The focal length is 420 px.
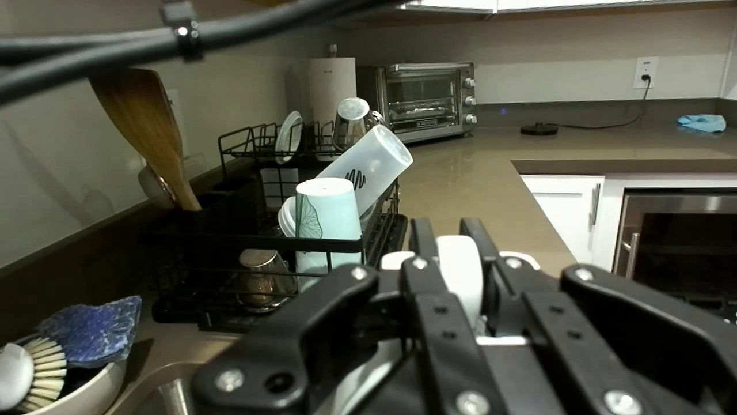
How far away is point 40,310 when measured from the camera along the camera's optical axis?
1.545 ft

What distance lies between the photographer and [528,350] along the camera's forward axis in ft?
0.31

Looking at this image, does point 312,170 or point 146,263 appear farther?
point 312,170

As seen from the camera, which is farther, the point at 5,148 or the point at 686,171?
the point at 686,171

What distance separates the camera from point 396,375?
87 mm

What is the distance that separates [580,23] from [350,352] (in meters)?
1.51

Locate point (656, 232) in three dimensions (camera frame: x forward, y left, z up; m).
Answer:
(1.079, -0.726, -0.062)

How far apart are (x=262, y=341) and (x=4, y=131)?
525 millimetres

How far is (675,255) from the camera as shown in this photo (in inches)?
43.27

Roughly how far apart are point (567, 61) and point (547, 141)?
0.34 m

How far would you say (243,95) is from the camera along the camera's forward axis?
3.017 ft

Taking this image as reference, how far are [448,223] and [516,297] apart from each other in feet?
2.22

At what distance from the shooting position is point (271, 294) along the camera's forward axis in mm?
484

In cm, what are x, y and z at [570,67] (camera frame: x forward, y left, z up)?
(138.0, -65.1, 46.0)

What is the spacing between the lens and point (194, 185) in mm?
717

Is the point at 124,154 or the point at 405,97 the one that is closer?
the point at 124,154

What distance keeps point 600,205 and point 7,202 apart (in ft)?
3.66

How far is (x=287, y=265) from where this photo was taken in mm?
579

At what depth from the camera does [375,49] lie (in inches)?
57.59

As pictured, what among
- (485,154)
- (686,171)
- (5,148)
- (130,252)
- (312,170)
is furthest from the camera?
(485,154)

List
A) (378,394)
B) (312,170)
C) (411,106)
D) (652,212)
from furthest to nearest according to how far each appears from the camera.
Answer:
(411,106) → (652,212) → (312,170) → (378,394)

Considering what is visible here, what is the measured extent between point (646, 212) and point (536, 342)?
112.7 cm

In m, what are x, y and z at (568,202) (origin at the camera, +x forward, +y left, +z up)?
(1.048, -0.489, 0.016)
